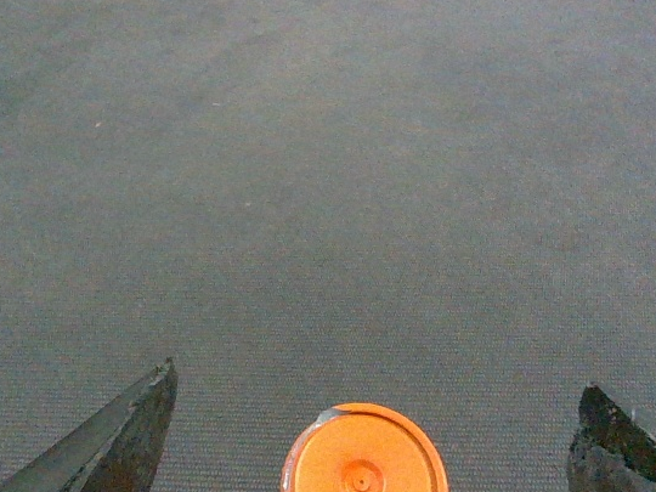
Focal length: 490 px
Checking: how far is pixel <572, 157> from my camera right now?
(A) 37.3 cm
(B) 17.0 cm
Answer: A
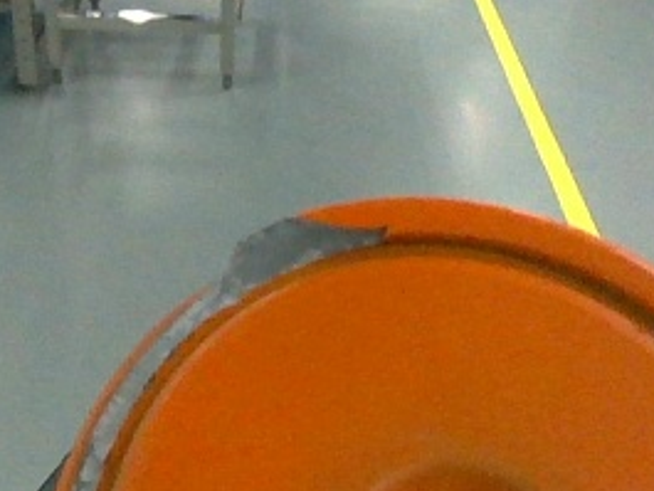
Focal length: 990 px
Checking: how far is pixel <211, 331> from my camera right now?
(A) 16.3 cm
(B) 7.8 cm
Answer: B
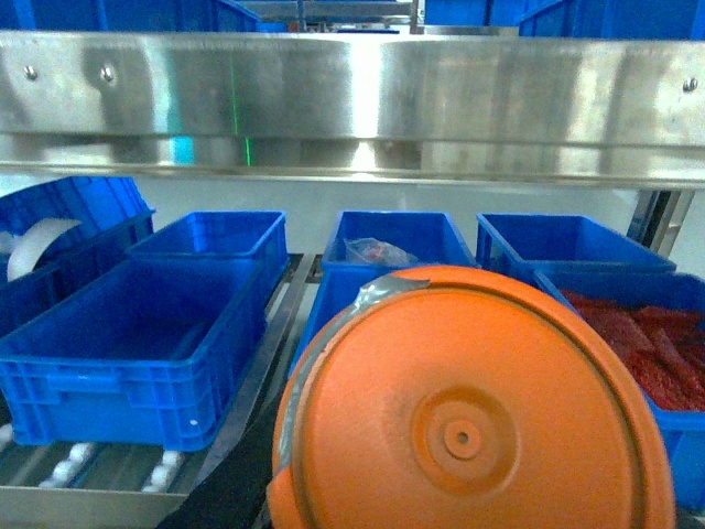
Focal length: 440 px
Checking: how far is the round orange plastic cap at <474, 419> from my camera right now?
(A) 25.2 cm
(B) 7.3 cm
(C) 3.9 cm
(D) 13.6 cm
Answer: B
